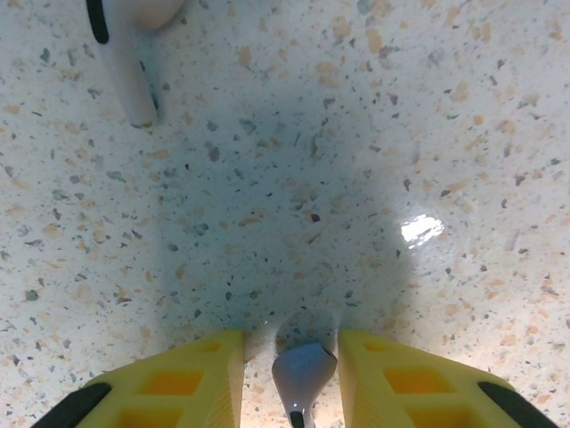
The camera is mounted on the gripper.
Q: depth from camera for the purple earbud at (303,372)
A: 8.6 centimeters
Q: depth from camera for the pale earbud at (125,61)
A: 6.4 centimeters
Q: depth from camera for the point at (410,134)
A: 7.4 centimeters
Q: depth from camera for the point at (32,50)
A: 7.1 centimeters
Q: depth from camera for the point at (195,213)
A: 8.2 centimeters
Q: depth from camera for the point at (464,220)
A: 8.0 centimeters
